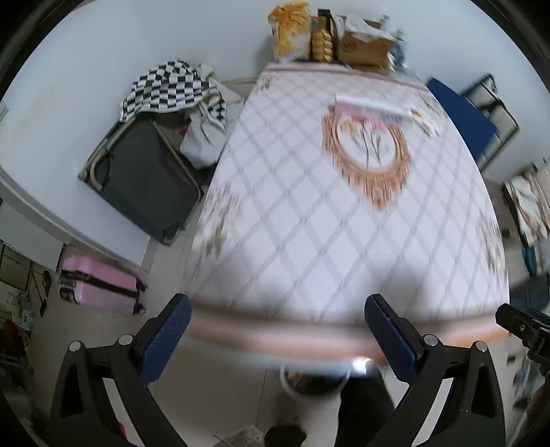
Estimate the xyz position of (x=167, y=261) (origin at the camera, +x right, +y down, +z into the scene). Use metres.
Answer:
(-0.642, 0.162, 1.114)

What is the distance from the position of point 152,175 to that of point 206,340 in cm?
88.3

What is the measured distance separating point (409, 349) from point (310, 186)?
13.37 inches

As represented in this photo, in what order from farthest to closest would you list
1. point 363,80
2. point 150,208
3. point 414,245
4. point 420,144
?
point 150,208 → point 363,80 → point 420,144 → point 414,245

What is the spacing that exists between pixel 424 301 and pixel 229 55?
1219 mm

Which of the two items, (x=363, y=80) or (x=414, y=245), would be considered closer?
(x=414, y=245)

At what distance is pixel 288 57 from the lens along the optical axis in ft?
2.008

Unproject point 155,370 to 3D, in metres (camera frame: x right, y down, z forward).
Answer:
(-0.052, 0.058, 0.065)

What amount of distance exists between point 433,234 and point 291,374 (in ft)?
2.102

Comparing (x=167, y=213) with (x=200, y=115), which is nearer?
(x=200, y=115)

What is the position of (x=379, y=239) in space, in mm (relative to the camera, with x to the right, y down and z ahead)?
(170, 10, 320)

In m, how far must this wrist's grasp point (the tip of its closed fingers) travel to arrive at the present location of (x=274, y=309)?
0.178

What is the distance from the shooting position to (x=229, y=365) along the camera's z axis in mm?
847

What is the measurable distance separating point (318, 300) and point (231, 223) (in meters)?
0.192

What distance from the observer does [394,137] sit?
1.371 ft

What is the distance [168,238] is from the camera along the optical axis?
112.5 cm

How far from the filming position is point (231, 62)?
803 millimetres

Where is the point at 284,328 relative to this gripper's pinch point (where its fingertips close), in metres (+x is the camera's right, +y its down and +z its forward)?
(0.012, 0.100, 0.149)

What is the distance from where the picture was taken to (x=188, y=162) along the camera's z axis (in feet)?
3.484

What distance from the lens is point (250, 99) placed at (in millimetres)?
535

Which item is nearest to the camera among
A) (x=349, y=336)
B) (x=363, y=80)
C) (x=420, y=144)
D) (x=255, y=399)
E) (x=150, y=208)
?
(x=349, y=336)

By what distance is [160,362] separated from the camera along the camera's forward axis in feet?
0.231

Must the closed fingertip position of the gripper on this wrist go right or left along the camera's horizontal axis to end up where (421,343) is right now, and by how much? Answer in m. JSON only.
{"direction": "right", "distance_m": 0.061}

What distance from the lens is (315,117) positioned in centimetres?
46.5

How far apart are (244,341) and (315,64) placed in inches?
35.80

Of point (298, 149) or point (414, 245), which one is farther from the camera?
point (298, 149)

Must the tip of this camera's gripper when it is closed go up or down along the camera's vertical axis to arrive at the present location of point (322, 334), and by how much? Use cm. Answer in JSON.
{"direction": "down", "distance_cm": 10.7}
